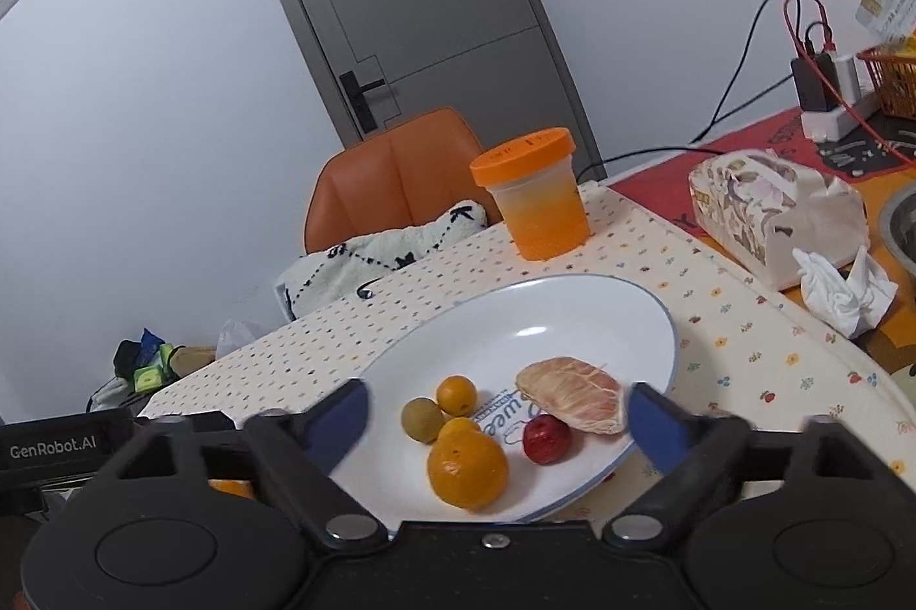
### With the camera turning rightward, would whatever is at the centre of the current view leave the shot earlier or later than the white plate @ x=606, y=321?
earlier

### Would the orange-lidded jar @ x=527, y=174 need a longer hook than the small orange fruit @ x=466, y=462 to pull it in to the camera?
yes

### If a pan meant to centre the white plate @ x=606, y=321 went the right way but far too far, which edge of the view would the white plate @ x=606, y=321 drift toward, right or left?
left

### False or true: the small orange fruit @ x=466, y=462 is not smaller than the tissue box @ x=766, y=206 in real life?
false

